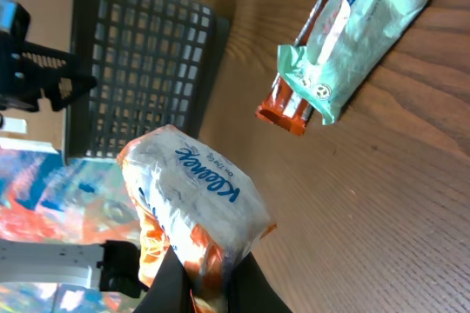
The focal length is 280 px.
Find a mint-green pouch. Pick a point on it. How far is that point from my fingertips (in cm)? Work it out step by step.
Where the fingertips would meet: at (200, 258), depth ≈ 9.5 cm
Mint-green pouch: at (324, 68), depth ≈ 20.3 cm
Forward = object depth - fingertip depth = 20.3 - 9.5 = 10.8 cm
Right of the fingertips ≈ 8.9 cm
Down from the fingertips ≈ -9.8 cm
Total distance = sqrt(forward^2 + right^2 + down^2) = sqrt(10.8^2 + 8.9^2 + (-9.8)^2) = 17.1 cm
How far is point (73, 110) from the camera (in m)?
0.537
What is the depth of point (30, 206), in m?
1.054
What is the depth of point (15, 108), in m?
0.345
